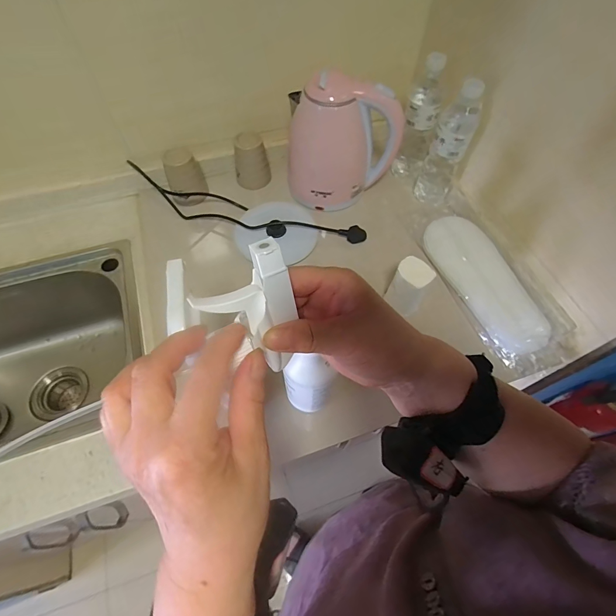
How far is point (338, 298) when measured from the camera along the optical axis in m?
0.220

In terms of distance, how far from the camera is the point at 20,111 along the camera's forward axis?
683 mm

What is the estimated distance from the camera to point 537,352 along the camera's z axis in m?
0.524

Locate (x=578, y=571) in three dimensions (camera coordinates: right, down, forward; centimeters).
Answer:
(14.9, 14.5, 19.0)

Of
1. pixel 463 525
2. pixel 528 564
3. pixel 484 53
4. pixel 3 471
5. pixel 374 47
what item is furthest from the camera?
pixel 374 47

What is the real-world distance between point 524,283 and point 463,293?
10.6 cm

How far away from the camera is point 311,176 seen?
0.646 meters

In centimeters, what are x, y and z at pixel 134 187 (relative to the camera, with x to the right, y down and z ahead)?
(-37.0, -25.6, 73.5)

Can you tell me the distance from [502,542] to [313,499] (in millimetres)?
951

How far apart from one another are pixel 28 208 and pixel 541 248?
3.198ft

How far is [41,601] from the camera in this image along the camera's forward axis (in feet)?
4.648

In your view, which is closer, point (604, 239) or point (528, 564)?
point (528, 564)

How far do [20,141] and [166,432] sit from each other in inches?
33.53

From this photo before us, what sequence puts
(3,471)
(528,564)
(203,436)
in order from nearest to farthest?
1. (203,436)
2. (528,564)
3. (3,471)

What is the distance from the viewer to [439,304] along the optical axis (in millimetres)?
617

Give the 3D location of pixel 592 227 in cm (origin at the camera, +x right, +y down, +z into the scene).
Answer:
(39.9, -11.2, 48.3)

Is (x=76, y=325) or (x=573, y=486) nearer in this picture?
(x=573, y=486)

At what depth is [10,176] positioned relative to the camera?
0.711 m

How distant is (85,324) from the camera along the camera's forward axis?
0.815 m

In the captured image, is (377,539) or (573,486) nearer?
(573,486)

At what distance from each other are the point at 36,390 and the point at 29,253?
274 millimetres

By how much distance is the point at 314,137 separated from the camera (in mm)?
605

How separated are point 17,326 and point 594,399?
4.965 ft
